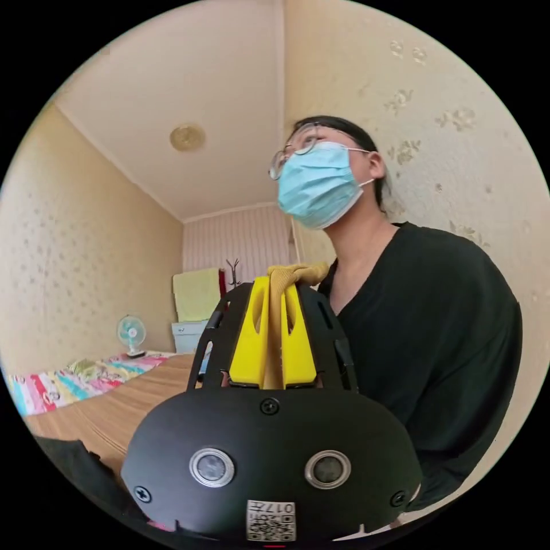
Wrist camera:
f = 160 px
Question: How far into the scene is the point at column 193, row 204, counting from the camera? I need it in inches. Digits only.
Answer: 109.7

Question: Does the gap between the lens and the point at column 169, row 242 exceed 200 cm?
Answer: Yes

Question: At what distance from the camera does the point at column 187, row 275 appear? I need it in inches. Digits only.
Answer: 108.5

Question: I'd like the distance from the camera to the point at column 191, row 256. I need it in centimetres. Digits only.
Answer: 314.8

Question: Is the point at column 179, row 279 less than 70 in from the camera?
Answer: No

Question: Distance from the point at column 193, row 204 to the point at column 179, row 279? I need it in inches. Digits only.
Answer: 60.0

